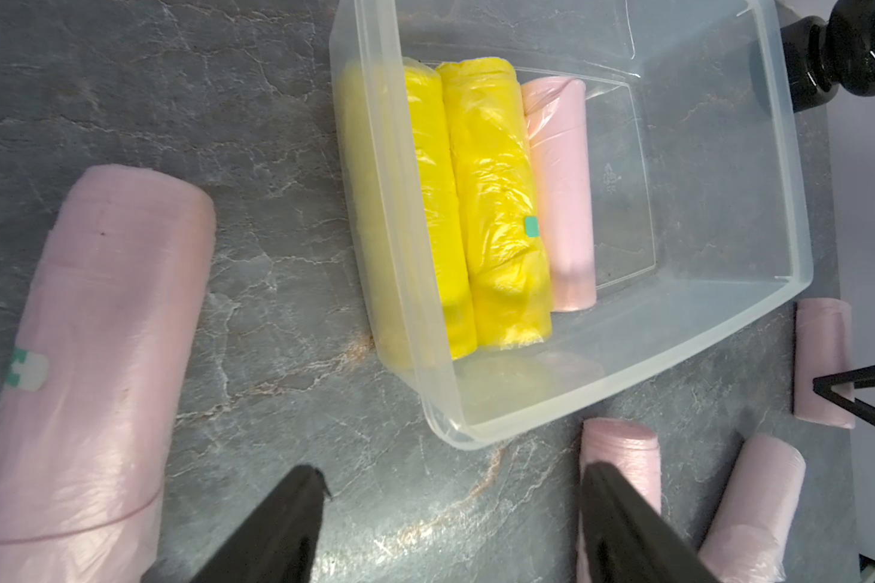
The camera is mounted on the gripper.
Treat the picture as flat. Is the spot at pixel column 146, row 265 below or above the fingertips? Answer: above
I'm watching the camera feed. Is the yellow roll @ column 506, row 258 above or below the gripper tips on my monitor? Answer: above
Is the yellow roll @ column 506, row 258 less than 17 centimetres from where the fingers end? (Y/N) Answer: Y
